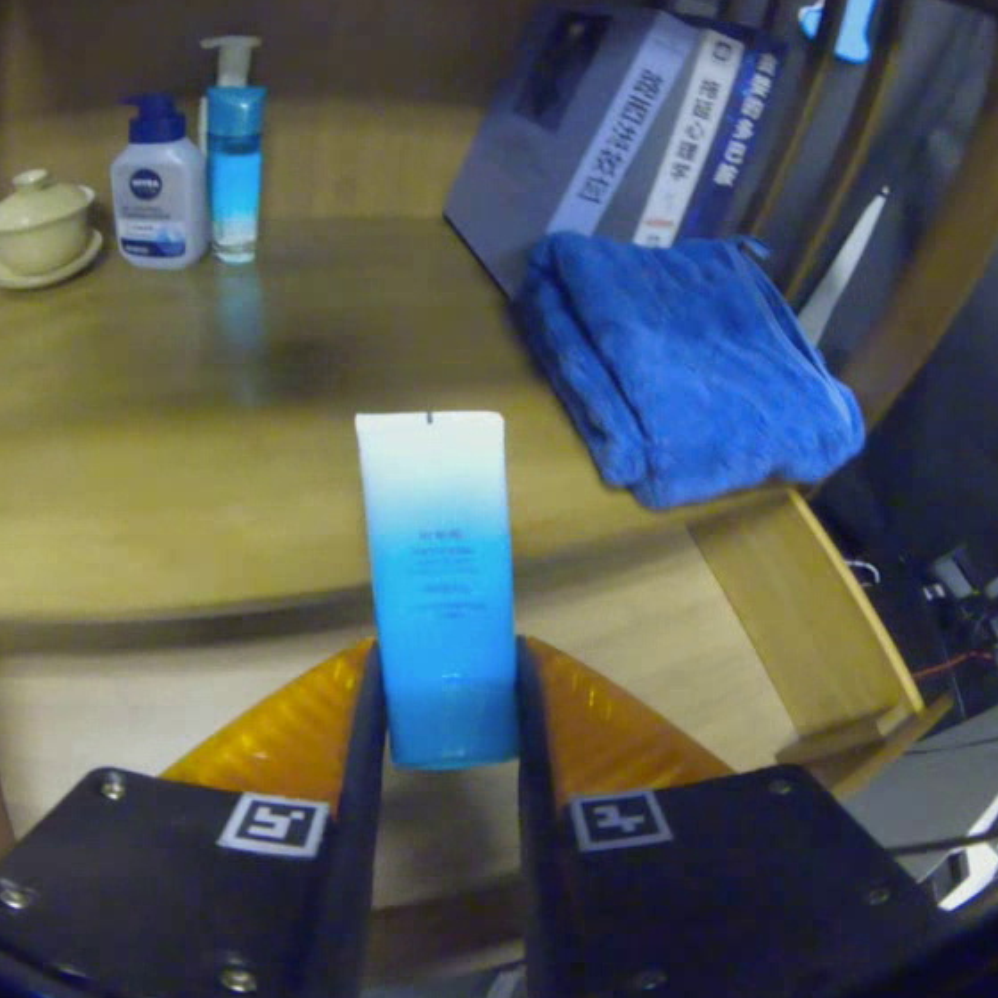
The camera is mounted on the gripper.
Q1. Give the 3D distance separating the bench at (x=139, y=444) and the folded blue towel at (x=681, y=371). Measure in mm.
A1. roughly 256 millimeters

Q2. Work out whether the white pump bottle or the open drawer is the more distant one.
A2. the white pump bottle

Q3. I'm curious how wide the blue-and-white tube is. Measure in mm.
A3. roughly 32 millimeters

Q4. Which is nearer to us in this shot, the lidded ceramic cup or the blue-and-white tube?
A4. the blue-and-white tube

